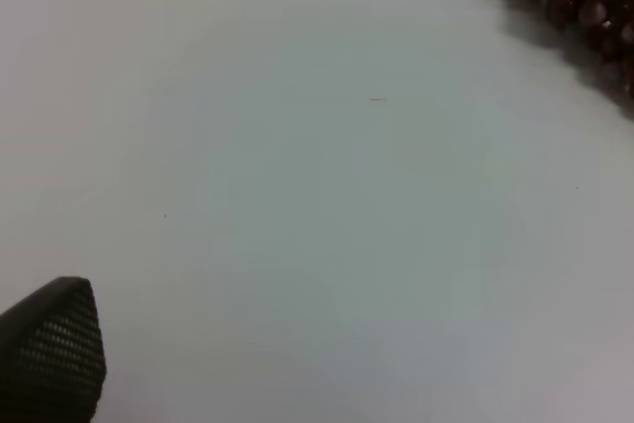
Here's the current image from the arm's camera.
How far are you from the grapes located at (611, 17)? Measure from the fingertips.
38.7 centimeters.
